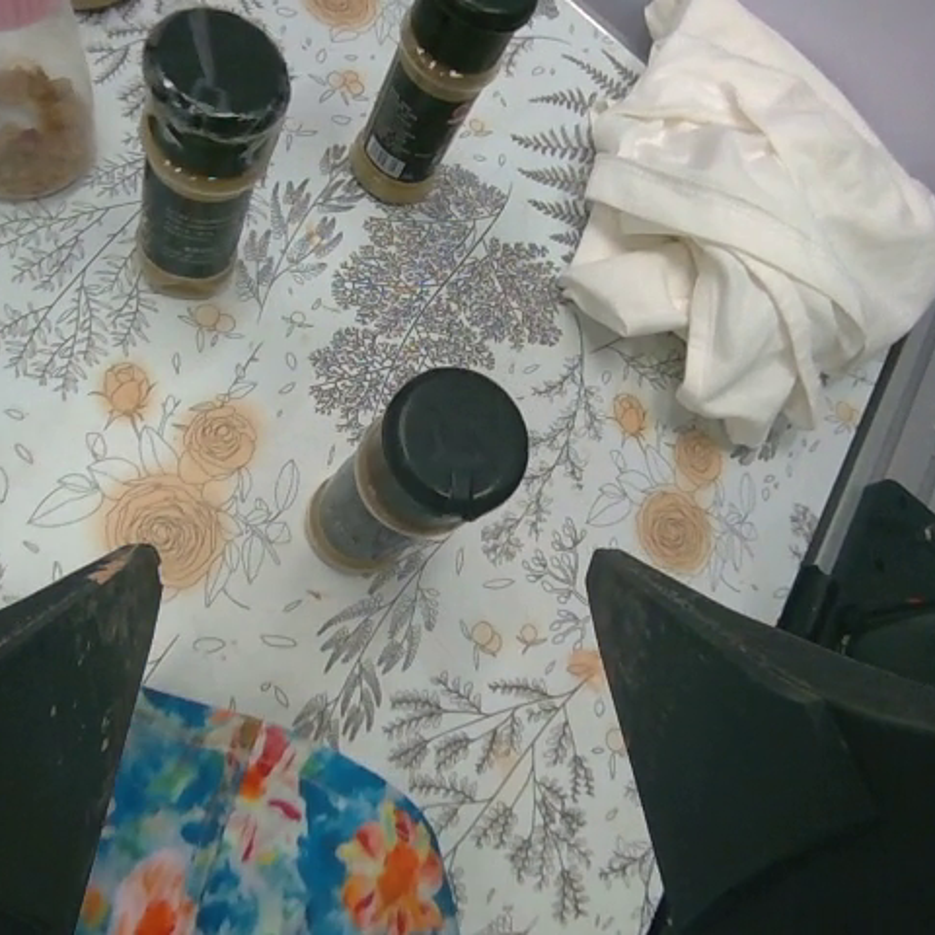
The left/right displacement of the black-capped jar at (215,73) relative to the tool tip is 45 millimeters left.
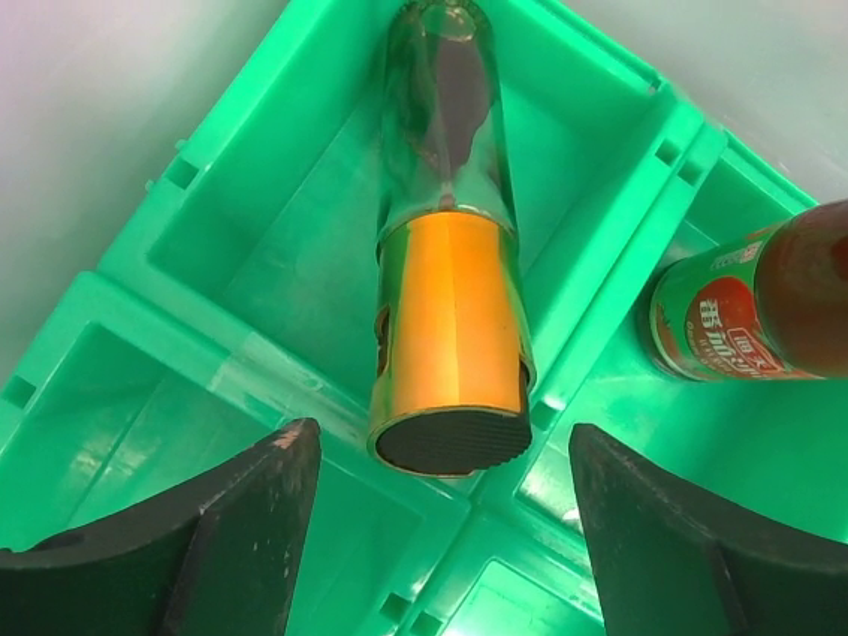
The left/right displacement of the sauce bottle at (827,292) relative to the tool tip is 101 millimeters right.
